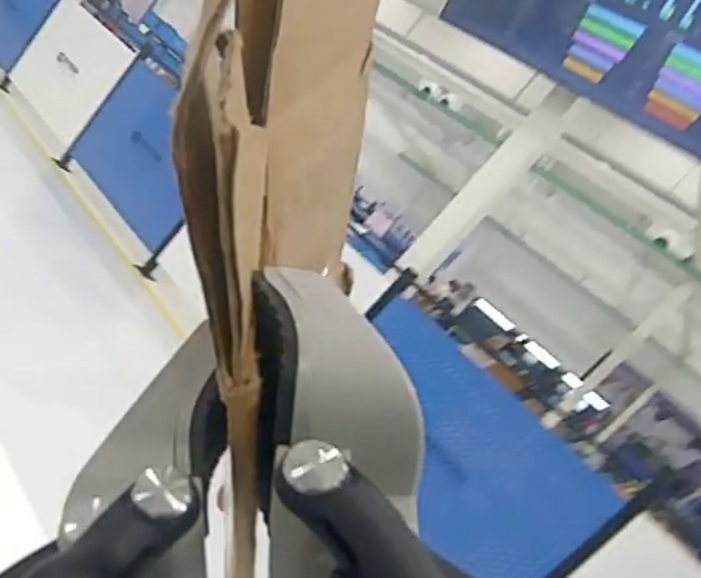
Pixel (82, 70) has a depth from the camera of 16.9 ft.
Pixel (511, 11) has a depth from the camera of 13.0 ft.
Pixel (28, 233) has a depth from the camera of 11.9 ft.
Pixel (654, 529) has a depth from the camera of 9.1 ft.
